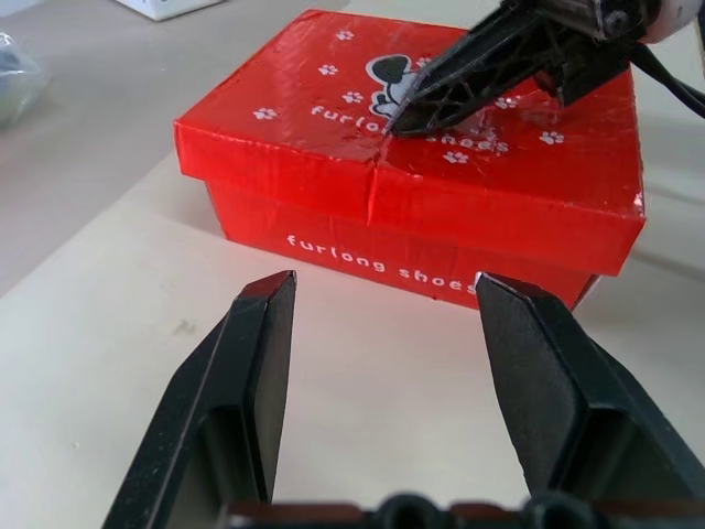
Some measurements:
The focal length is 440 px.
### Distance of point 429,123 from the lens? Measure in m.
0.182

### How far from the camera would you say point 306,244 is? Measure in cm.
21.7

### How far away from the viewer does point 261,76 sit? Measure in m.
0.225

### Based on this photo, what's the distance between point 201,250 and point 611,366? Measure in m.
0.209

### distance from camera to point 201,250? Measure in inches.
9.2

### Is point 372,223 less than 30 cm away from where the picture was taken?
yes

